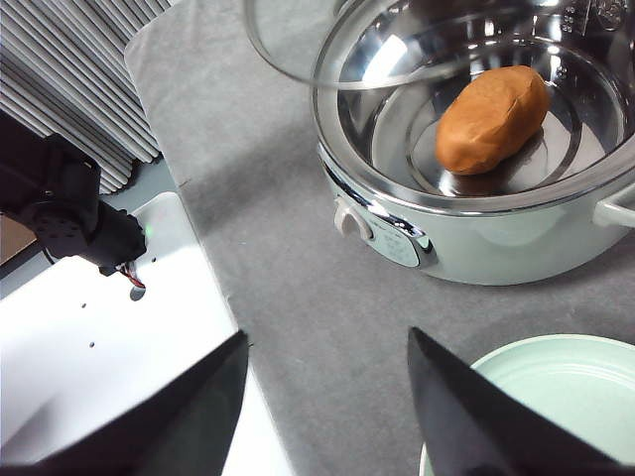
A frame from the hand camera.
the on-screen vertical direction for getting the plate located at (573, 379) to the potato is up
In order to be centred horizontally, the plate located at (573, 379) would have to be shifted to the left.
